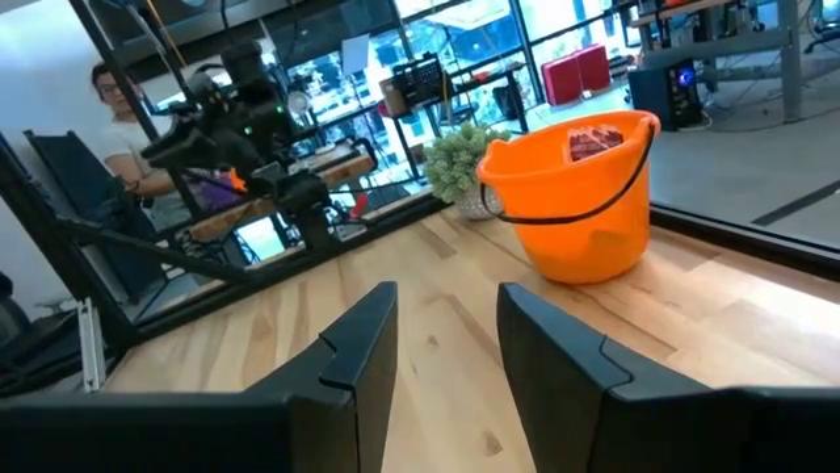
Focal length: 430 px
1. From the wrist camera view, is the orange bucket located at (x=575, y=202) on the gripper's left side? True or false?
False.
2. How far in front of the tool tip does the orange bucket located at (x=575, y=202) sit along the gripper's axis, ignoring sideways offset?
About 9.6 inches.
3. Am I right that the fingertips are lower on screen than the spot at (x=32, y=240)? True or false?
True.
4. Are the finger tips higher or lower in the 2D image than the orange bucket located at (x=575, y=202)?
Lower.
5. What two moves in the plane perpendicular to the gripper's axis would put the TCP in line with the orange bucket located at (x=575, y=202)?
4.7 inches to the right; 1.8 inches down.
